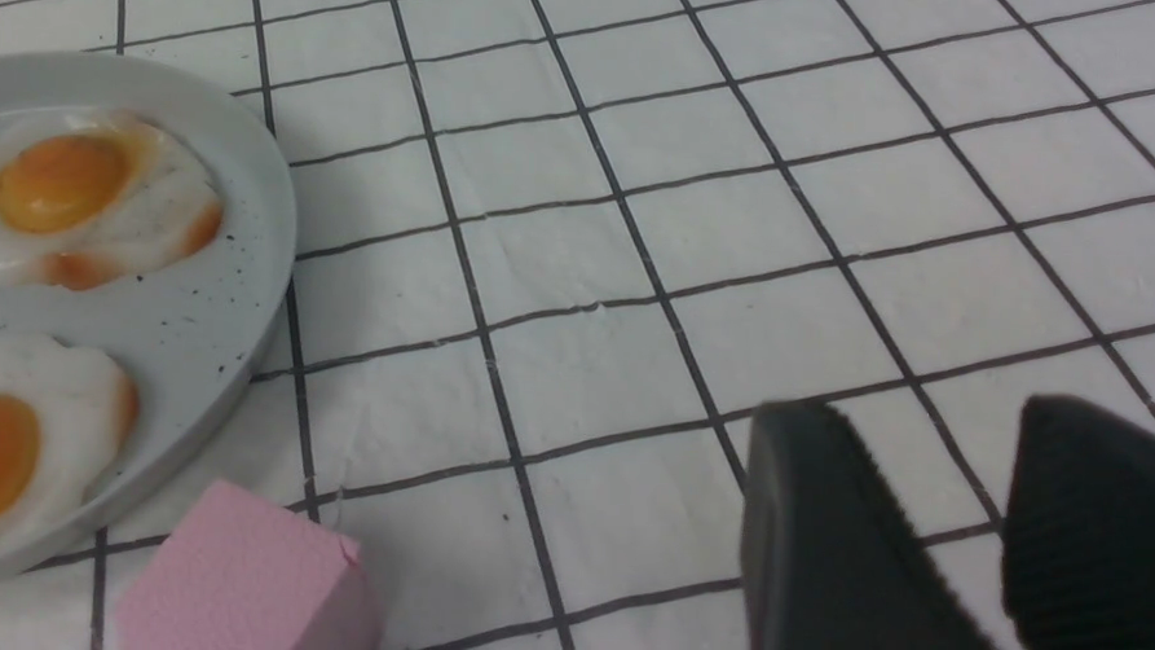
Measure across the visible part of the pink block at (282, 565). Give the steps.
True size: about 4.1 cm
Endpoints: (148, 565), (365, 565)
Apparent size = 365 - 148 = 217 px
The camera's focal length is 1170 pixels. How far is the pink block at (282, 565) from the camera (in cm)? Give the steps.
Distance from the camera = focal length * true size / apparent size = 1170 * 4.1 / 217 = 22.1 cm
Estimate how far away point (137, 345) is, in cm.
30.5
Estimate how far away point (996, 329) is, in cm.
28.6
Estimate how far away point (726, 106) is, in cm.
35.6
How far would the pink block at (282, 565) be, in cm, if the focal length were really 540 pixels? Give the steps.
Distance from the camera = focal length * true size / apparent size = 540 * 4.1 / 217 = 10.2 cm
